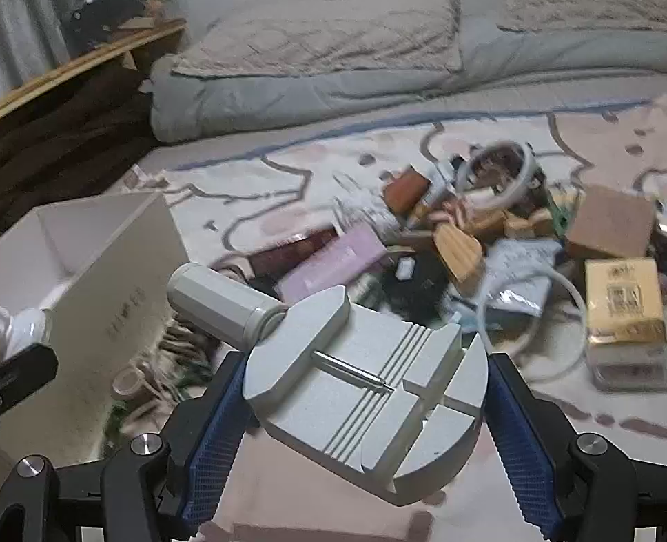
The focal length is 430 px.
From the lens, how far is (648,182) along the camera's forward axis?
363 mm

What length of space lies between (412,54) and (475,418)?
885mm

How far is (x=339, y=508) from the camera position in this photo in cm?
22.1

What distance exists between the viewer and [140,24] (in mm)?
1072

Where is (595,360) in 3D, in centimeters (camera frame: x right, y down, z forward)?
(16.2, 5.8, 22.6)

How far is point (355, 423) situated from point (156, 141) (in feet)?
3.640

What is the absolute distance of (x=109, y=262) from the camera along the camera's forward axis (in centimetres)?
35.2

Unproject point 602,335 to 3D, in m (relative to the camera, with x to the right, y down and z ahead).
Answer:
(0.161, 0.041, 0.218)

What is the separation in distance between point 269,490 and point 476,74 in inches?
33.40

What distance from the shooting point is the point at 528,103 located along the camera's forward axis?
0.686m

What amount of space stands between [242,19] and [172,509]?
1.161 m

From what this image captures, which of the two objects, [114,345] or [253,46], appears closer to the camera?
[114,345]

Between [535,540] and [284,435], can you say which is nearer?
[284,435]

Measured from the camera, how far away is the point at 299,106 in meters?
0.888

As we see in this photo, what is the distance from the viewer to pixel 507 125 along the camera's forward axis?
53.8 cm

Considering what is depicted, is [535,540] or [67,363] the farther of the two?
[67,363]

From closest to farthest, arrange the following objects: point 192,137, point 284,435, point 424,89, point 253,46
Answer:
point 284,435, point 424,89, point 253,46, point 192,137

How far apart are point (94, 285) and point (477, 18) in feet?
3.143

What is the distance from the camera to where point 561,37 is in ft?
2.327

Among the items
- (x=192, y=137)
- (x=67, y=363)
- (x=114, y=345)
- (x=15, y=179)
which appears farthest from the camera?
(x=192, y=137)

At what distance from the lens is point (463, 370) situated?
4.25 inches

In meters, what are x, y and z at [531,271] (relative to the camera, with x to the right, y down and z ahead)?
(0.142, 0.001, 0.284)

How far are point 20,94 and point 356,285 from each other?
2.931 ft
